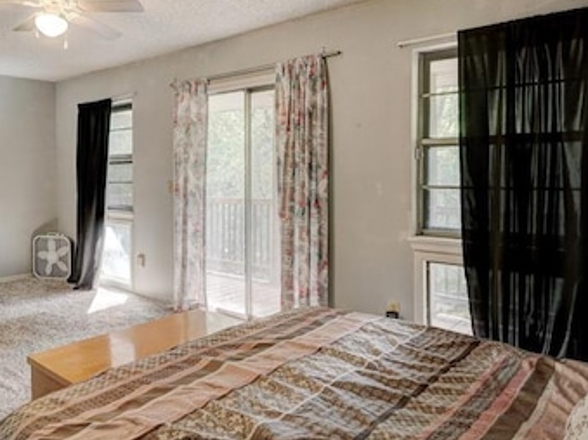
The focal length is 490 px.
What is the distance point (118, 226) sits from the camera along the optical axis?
5314 millimetres

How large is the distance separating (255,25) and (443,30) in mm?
1423

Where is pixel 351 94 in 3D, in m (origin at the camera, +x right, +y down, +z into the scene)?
(0.37, -0.90, 3.56)

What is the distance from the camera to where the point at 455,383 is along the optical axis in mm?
1804

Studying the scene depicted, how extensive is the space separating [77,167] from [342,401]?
15.9 feet

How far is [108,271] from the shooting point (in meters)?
5.42

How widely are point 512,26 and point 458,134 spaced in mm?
640

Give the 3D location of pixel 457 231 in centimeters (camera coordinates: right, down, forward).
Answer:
(97, 6, 335)

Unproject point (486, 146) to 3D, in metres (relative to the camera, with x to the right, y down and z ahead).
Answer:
(1.06, -0.44, 3.07)

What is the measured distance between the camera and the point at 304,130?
369cm

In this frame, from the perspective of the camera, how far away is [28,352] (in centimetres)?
332

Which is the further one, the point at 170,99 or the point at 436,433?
the point at 170,99

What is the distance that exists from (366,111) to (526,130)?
0.97 meters

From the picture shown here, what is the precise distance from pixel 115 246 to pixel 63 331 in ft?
5.74

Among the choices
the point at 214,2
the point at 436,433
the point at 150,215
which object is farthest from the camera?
the point at 150,215

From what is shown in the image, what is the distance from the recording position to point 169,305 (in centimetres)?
470

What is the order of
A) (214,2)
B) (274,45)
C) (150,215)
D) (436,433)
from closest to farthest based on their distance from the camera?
(436,433) < (214,2) < (274,45) < (150,215)

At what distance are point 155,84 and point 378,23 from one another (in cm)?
234

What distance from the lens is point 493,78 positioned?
9.93 feet

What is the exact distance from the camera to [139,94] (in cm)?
480

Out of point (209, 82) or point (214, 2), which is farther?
point (209, 82)

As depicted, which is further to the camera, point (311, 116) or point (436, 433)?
point (311, 116)

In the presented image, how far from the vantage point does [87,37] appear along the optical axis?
12.5ft
